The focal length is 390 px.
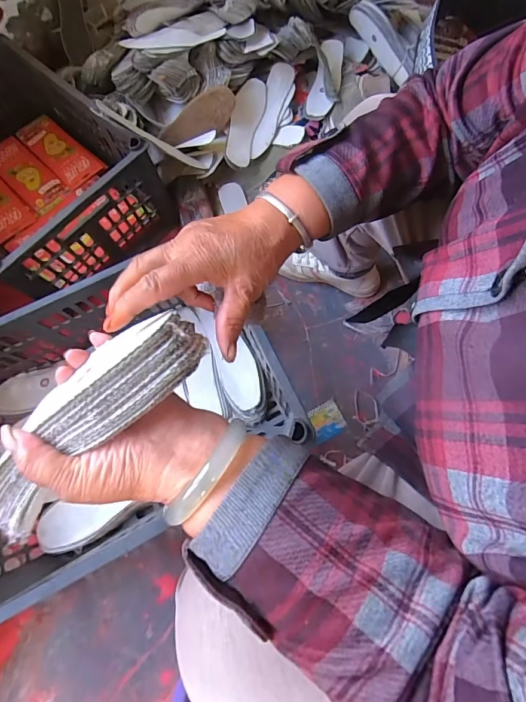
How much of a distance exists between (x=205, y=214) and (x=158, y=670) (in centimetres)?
78.1

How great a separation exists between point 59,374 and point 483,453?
0.962ft

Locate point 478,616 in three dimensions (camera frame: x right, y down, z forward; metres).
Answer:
(0.114, 0.129, 0.249)

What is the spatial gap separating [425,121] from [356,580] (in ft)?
1.073

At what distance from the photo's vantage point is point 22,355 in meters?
0.687

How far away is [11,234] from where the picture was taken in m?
0.804

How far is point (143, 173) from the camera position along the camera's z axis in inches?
27.18

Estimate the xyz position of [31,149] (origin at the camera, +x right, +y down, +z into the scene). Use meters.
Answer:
(-0.572, -0.507, 0.858)

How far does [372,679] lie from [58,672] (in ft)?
2.284

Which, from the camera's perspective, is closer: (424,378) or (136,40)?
(424,378)

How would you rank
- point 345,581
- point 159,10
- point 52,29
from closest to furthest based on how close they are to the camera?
1. point 345,581
2. point 159,10
3. point 52,29

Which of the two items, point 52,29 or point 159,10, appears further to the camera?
point 52,29

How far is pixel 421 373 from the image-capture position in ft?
0.942

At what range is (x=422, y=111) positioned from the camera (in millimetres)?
286

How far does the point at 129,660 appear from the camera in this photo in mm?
751

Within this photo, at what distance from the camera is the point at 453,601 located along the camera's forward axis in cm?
25.9

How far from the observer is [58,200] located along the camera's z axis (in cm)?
83.1

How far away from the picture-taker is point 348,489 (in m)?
0.299

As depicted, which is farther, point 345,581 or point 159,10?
point 159,10

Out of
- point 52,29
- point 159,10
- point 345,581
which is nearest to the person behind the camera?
point 345,581

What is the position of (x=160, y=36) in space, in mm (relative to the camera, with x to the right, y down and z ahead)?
(-211, -646, 649)

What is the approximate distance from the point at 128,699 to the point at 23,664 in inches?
6.99

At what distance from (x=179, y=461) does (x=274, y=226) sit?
171mm
